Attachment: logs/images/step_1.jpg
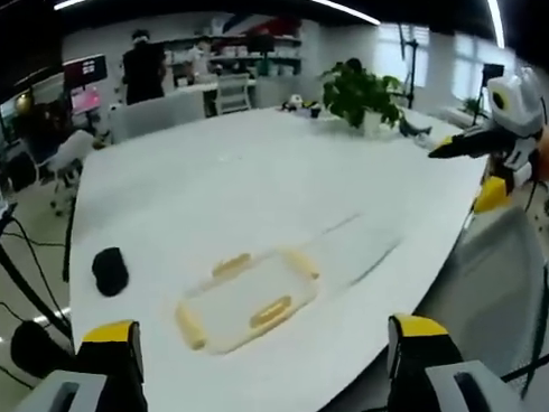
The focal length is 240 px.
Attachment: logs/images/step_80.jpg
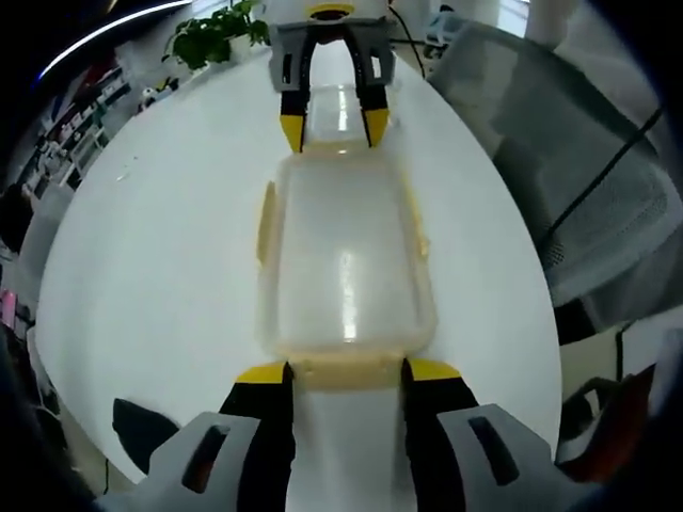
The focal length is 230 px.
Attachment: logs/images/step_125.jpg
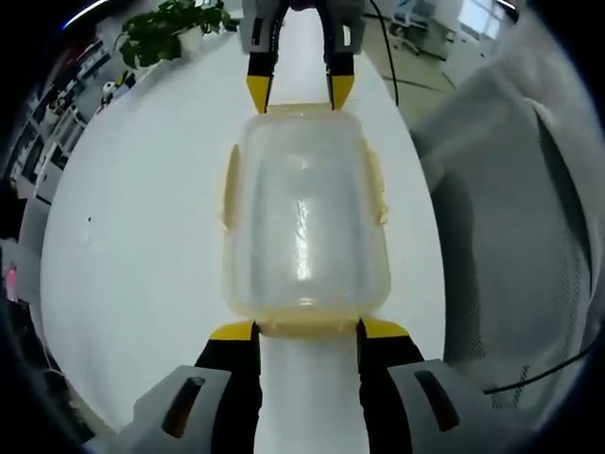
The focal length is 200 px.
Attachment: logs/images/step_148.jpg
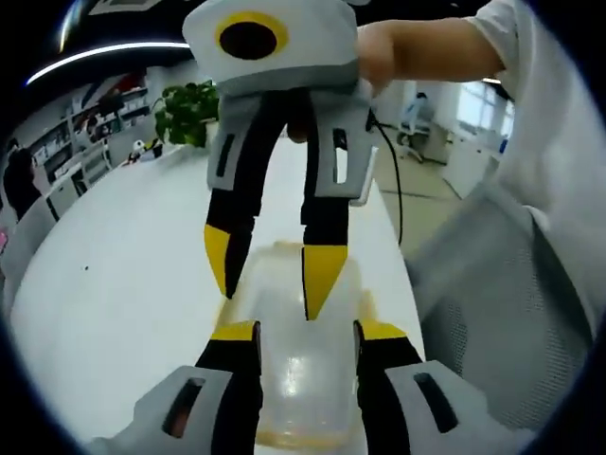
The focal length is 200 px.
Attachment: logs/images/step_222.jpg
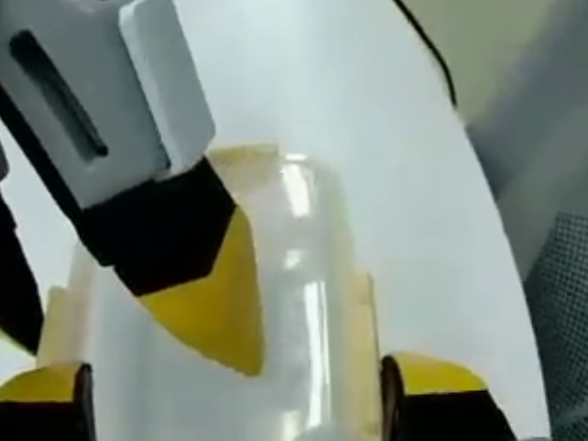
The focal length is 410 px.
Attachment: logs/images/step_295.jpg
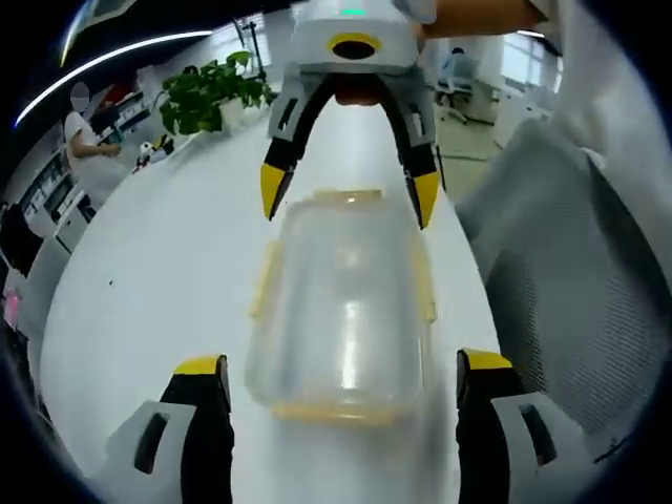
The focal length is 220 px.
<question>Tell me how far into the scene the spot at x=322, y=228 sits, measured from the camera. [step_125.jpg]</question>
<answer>7.3 inches.</answer>
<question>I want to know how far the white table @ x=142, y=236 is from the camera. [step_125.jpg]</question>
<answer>8.1 inches.</answer>
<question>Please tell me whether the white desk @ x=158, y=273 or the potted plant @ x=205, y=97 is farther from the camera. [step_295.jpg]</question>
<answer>The potted plant.</answer>
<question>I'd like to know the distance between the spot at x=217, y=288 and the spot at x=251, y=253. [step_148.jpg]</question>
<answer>2.9 inches.</answer>
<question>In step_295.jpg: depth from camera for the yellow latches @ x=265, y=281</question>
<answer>9.2 inches.</answer>
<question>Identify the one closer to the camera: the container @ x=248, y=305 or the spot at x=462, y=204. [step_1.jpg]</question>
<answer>The container @ x=248, y=305.</answer>
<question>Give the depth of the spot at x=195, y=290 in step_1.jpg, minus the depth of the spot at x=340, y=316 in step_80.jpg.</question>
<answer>7.1 inches.</answer>
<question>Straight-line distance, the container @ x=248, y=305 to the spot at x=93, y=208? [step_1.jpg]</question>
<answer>19.1 inches.</answer>
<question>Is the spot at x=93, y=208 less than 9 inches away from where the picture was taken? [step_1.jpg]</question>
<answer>No.</answer>
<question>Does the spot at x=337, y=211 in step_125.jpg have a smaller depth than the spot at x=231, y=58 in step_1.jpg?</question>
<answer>Yes.</answer>
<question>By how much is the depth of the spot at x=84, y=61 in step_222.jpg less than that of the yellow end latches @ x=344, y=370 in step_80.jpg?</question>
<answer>2.5 inches.</answer>
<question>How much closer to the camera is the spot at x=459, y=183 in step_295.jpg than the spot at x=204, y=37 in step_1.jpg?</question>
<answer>90.8 inches.</answer>
